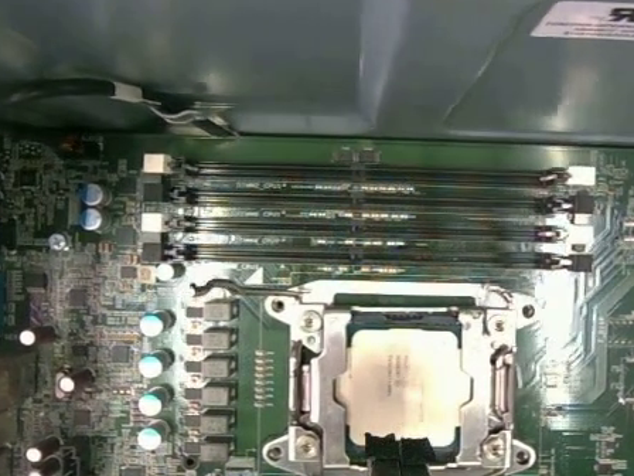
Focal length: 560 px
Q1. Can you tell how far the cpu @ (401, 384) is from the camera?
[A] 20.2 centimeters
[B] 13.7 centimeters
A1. [A]

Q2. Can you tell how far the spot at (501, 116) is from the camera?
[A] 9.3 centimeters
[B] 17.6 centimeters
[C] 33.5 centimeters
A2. [B]

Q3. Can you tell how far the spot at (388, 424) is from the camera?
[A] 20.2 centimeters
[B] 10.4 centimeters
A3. [A]

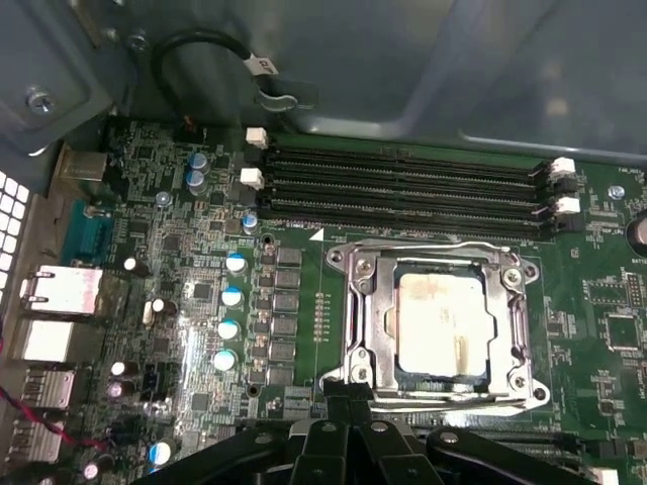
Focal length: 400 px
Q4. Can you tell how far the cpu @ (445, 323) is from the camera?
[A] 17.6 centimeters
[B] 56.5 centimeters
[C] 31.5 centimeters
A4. [A]

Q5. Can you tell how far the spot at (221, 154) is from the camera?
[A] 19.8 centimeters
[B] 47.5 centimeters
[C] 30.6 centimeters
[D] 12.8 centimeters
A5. [A]

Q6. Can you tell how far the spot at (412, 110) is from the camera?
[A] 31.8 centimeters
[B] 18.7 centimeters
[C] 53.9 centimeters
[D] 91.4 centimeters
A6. [B]

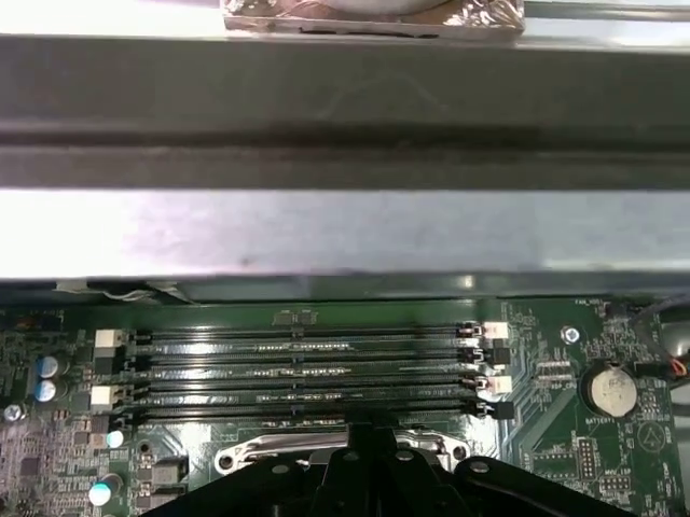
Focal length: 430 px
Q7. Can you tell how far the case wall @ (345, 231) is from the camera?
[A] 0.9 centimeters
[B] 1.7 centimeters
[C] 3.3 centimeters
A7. [C]

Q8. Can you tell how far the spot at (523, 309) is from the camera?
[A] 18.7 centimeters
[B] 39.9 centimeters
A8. [A]

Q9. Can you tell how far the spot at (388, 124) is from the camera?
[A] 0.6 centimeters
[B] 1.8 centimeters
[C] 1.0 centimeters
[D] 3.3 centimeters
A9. [D]

